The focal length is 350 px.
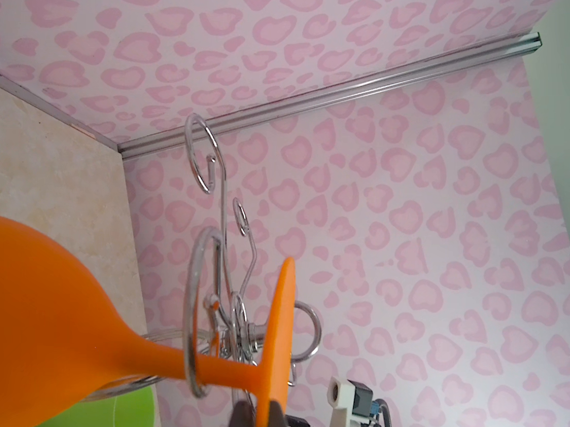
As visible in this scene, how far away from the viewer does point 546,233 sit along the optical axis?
801mm

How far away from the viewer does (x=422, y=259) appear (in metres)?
0.80

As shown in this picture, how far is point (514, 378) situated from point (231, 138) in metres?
0.80

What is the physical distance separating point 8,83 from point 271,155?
20.27 inches

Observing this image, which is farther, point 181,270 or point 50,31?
point 181,270

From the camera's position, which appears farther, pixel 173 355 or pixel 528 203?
pixel 528 203

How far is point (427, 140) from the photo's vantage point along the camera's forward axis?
2.700ft

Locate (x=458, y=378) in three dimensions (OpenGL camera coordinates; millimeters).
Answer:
(370, -335, -775)

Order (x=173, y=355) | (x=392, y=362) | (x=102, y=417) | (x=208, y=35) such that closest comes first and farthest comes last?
(x=173, y=355) < (x=102, y=417) < (x=208, y=35) < (x=392, y=362)

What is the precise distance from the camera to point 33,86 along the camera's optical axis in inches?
20.89

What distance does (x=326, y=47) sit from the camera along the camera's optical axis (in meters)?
0.67

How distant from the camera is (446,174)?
0.82m

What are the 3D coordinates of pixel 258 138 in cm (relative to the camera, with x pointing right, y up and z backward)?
(-7.0, 16.8, -83.6)

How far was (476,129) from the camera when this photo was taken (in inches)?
32.31

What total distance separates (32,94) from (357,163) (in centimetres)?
65.0

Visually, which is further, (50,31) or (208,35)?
(208,35)

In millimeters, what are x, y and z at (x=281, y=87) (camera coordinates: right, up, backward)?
(-12, 254, -756)

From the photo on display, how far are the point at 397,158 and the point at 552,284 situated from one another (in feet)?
1.34

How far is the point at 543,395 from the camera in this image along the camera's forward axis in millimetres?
767

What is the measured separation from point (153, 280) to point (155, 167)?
0.26 metres

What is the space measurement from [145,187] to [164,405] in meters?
0.49

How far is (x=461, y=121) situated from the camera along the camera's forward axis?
82.3 centimetres

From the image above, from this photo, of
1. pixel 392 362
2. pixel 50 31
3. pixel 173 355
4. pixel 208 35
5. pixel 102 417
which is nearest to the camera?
pixel 173 355
